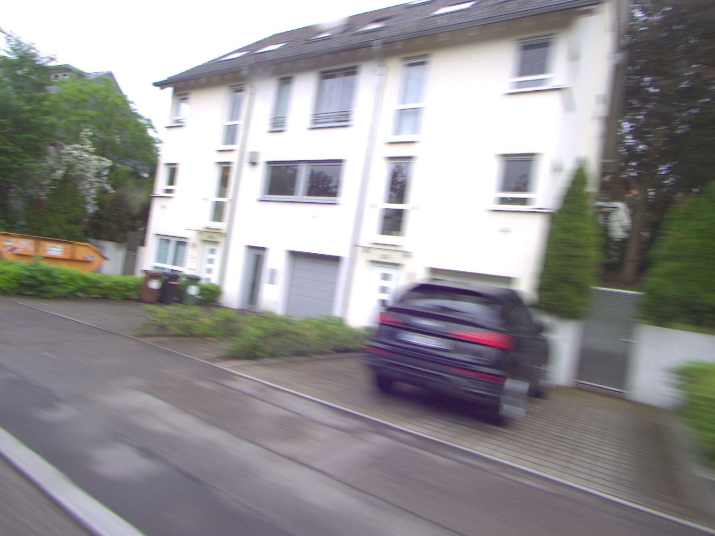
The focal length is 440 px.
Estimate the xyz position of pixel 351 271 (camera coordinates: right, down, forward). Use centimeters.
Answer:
(-19, 11, 1255)

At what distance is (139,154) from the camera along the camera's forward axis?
26.8 metres

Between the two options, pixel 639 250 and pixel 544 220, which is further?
pixel 639 250

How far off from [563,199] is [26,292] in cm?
1276

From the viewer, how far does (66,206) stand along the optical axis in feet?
61.0

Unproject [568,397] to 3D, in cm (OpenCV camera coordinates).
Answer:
(393, 232, 822)

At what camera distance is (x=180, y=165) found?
17441 mm

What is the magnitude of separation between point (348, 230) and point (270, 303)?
3.56m

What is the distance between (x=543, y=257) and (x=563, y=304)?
116 centimetres

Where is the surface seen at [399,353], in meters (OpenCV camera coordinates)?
(0.51, 1.00, 5.28)

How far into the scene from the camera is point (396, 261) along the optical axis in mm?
11977

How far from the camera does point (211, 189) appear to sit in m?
16.4

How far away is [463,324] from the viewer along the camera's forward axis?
4.87 meters

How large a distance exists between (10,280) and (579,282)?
12720 mm

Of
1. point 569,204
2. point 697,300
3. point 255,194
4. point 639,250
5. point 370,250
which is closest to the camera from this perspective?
point 697,300

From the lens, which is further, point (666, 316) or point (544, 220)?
point (544, 220)

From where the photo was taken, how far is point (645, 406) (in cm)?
862

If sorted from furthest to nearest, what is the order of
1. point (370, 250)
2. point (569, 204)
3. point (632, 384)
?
point (370, 250), point (569, 204), point (632, 384)

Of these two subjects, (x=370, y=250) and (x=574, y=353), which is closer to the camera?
(x=574, y=353)

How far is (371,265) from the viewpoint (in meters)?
12.5

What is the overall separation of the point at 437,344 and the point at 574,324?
6.00m

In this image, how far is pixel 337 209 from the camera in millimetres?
13229

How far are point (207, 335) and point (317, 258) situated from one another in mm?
6097
